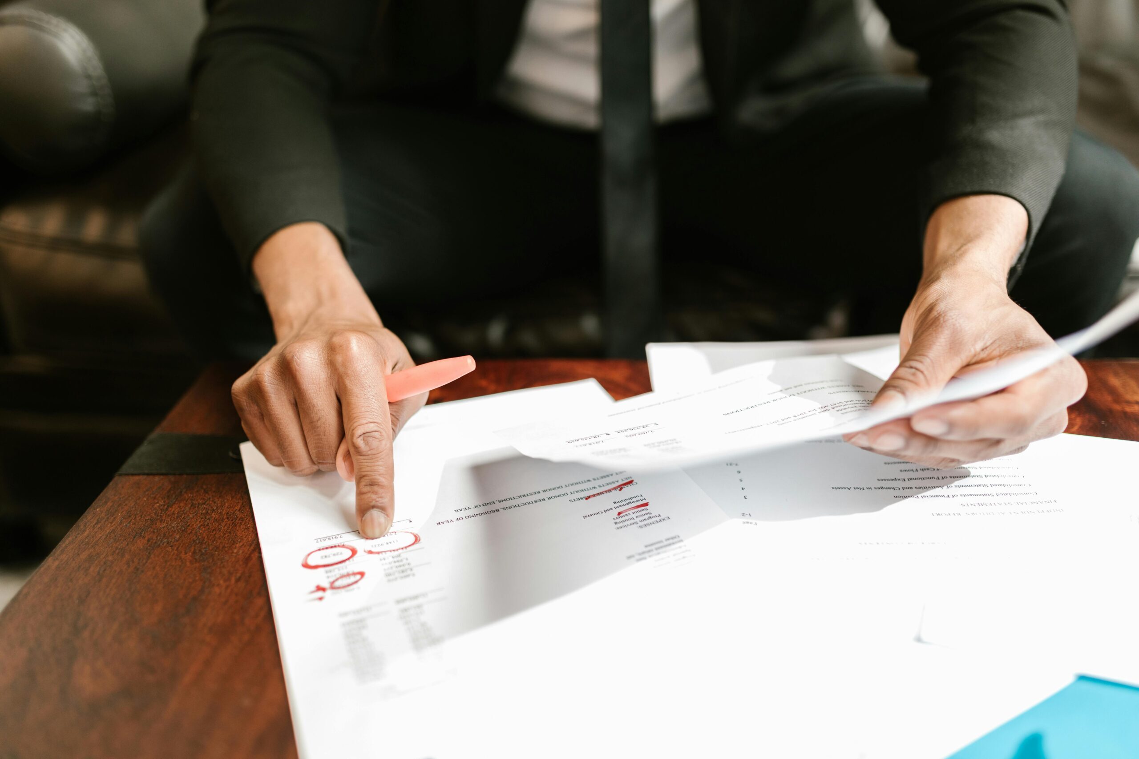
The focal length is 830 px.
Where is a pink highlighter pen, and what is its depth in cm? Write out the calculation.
Location: (410, 389)
Edge pixels: (336, 458), (468, 356)
Size in pixels = √((468 - 336)² + (458 - 356)²) = 167 px
Actual size ≈ 8.5 cm
Depth = focal length × actual size / size in pixels = 830 × 8.5 / 167 = 42.2 cm
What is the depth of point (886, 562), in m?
0.361
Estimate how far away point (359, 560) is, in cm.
36.5
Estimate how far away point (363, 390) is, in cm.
40.7
